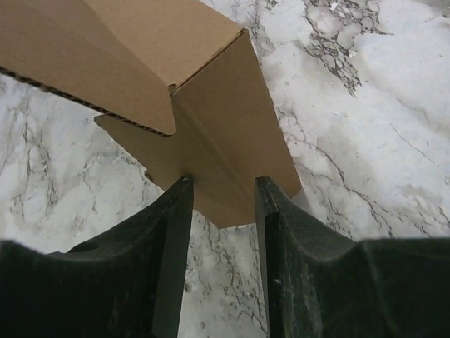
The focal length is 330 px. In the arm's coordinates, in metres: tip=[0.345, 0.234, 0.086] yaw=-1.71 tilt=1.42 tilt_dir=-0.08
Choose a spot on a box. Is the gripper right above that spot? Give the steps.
Box: at (138, 27)
Going straight down, the gripper lands at: (223, 181)
Gap right in the picture ≈ -0.008 m
Gap up in the picture ≈ 0.034 m
Picture right, in the arm's axes = (cos(yaw), sin(yaw)) = (cos(-1.71), sin(-1.71)) = (-0.139, -0.990)
Picture up, in the arm's axes = (-sin(yaw), cos(yaw)) = (0.990, -0.139)
Move = gap right × picture right + gap up × picture up = -0.008 × (-0.139, -0.990) + 0.034 × (0.990, -0.139) = (0.035, 0.003) m
Target = tip + move = (0.345, 0.234) + (0.035, 0.003) = (0.380, 0.237) m
Length of the move = √(0.035² + 0.003²) = 0.035 m
Lined up (within 0.02 m)? 0.035 ≥ 0.02, so no
